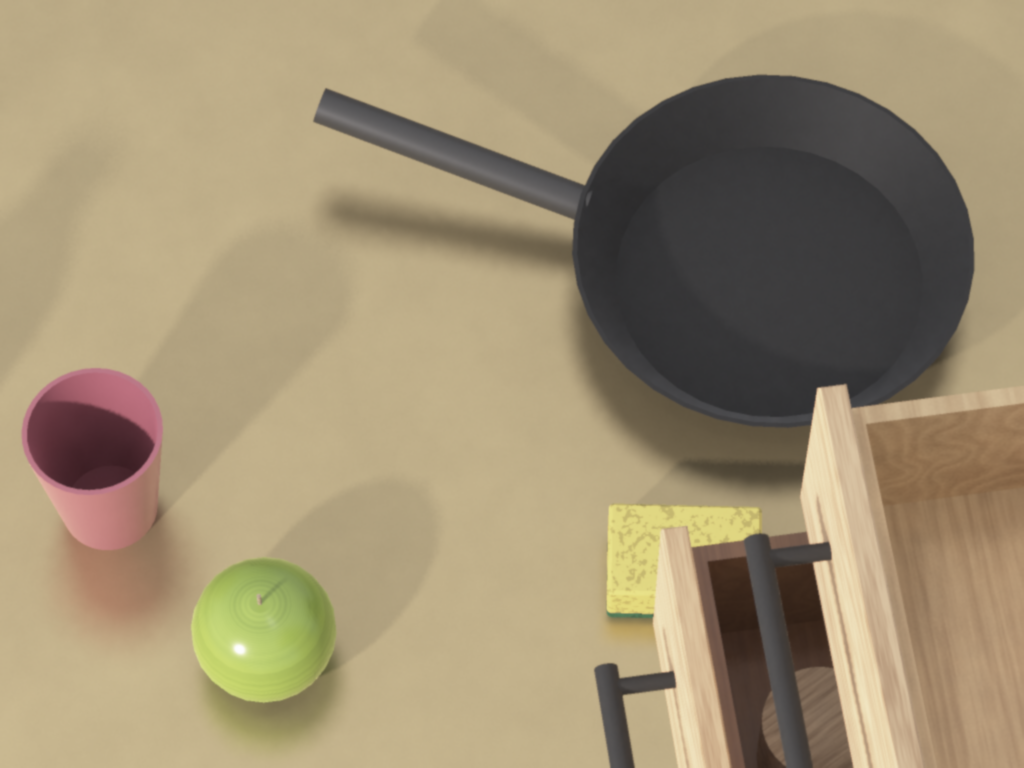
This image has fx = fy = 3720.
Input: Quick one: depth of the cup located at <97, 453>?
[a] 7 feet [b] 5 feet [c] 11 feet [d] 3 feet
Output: a
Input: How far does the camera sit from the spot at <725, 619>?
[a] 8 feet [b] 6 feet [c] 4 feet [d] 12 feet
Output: b
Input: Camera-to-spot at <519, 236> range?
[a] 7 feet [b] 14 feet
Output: a
